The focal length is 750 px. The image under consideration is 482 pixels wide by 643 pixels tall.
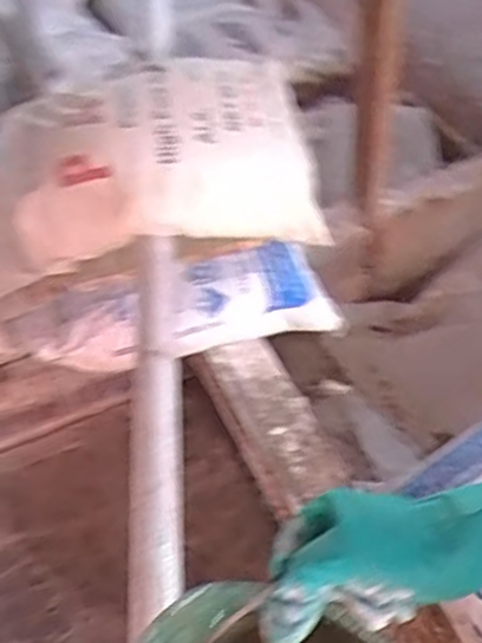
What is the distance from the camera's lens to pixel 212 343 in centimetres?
145.1

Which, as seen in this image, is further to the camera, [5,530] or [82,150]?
[5,530]

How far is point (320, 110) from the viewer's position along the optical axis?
2218 millimetres

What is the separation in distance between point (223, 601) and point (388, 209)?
3.969 ft

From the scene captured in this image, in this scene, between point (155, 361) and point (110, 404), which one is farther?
point (110, 404)

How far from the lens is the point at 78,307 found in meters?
1.464

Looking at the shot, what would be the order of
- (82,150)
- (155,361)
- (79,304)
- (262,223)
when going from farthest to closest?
(79,304) > (262,223) > (82,150) > (155,361)

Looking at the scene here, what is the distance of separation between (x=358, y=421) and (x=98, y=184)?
0.847 meters

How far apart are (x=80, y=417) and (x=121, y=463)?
13.5 cm

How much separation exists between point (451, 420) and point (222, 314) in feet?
2.081

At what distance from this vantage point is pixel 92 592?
1.454m

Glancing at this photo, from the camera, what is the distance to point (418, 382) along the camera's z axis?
5.753ft

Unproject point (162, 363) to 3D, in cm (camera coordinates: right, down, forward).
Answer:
(-11.0, 5.9, 105.9)

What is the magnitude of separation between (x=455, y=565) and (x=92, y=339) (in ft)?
3.465

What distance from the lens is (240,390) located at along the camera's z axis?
4.795 ft

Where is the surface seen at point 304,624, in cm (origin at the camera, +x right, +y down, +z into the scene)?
(3.9, 18.5, 44.8)

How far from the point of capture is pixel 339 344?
1804 millimetres

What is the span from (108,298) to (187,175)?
1.206ft

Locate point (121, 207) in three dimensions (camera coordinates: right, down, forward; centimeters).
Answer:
(-18.5, -17.5, 119.2)

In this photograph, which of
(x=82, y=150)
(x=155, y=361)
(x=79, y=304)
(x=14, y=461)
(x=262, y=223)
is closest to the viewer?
(x=155, y=361)

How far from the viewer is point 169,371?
1.050 meters

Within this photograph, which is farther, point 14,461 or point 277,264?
point 14,461

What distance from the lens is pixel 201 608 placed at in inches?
25.75
